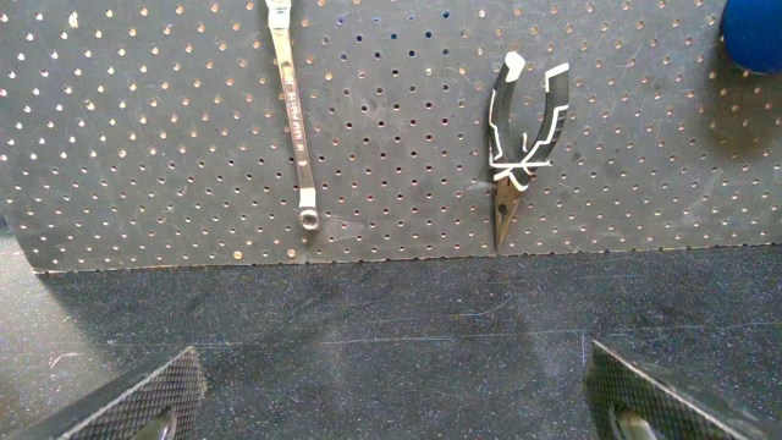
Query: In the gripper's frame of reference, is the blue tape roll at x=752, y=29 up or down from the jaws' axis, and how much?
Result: You'd move 71 mm up.
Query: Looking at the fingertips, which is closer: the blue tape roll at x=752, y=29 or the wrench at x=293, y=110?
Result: The wrench — that one's closer.
